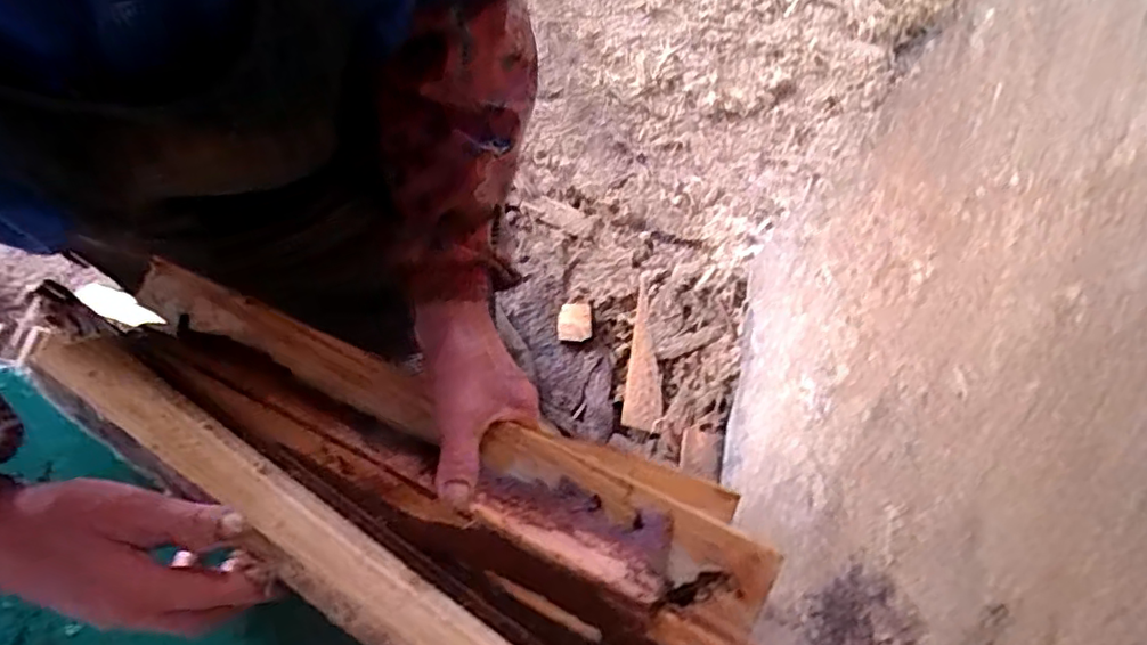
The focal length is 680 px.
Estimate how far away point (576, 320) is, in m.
1.354
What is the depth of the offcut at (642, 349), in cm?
133.4
